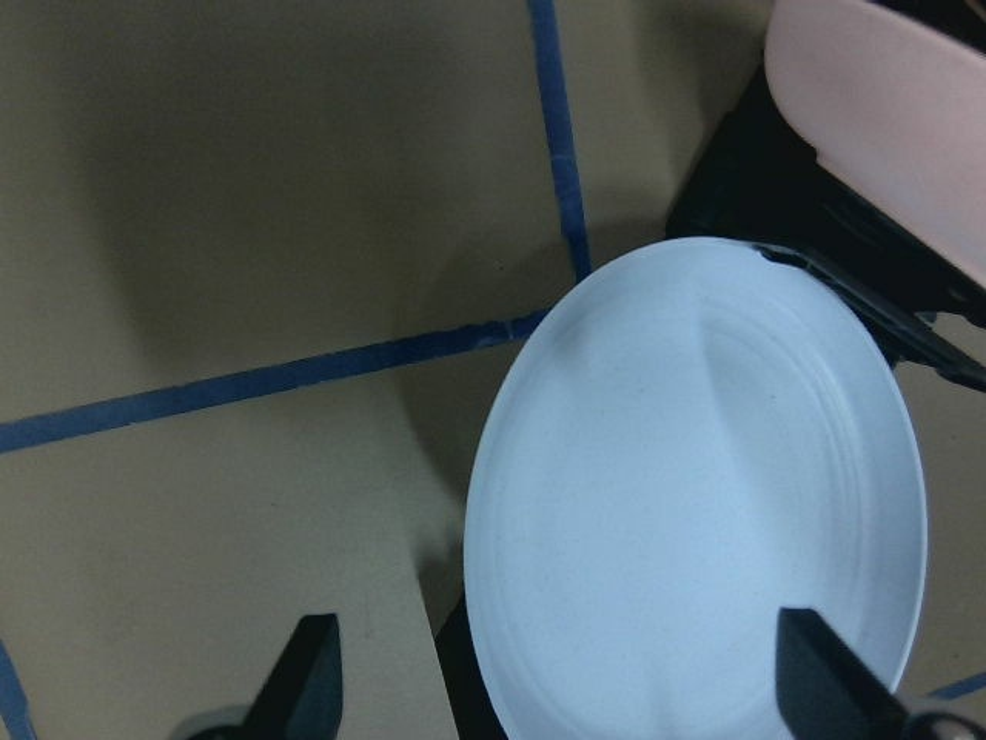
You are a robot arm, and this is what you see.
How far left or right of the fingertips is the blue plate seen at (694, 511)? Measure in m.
Right by 0.063 meters
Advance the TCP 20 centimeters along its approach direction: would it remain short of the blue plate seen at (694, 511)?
No
